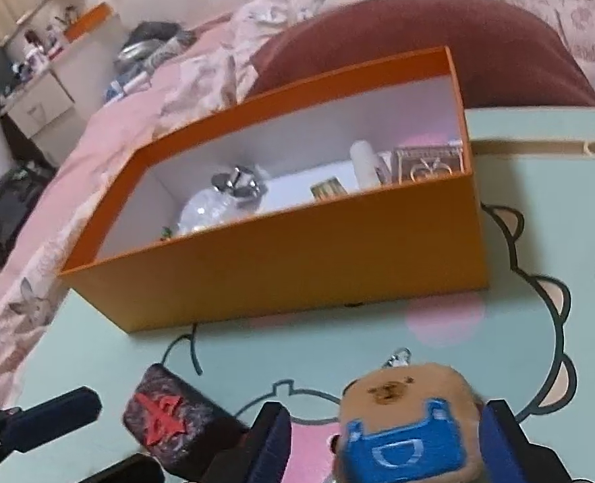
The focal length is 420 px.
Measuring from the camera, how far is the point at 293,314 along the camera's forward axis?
224mm

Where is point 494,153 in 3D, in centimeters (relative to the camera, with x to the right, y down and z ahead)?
(11.7, -5.7, 22.7)

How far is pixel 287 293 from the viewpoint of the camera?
0.21m

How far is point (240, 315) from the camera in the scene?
23.6 cm

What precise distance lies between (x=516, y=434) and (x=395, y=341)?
0.10 metres

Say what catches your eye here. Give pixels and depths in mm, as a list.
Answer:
- orange box (284, 262): 191 mm
- block (169, 418): 172 mm

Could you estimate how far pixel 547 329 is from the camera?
0.14 meters

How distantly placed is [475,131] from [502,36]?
0.274 feet

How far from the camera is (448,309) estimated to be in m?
0.18

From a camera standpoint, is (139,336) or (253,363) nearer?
(253,363)

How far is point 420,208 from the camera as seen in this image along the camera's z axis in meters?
0.15

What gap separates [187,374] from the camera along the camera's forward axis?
0.767 feet

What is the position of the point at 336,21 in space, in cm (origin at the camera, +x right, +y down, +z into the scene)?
(2.6, -20.9, 35.0)

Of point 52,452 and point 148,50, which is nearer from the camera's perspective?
point 52,452

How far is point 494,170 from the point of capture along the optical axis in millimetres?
219

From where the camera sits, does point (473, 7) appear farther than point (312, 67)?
No

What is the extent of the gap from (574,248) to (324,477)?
15.5cm

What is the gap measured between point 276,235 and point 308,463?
0.327 ft
